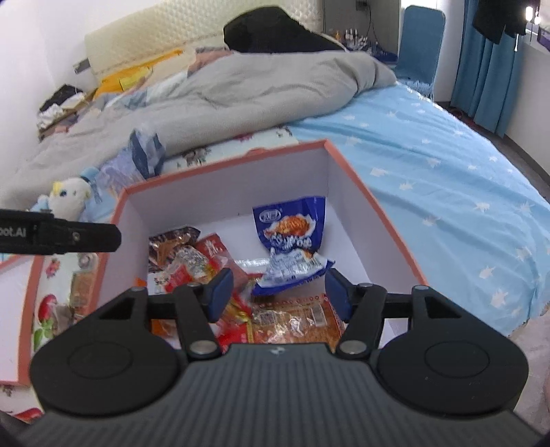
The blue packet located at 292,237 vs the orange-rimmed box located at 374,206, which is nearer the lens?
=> the orange-rimmed box
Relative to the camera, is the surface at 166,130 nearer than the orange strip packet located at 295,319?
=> no
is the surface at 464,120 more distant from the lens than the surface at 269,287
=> yes
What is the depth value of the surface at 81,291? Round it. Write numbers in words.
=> thirteen inches
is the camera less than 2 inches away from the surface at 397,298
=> no
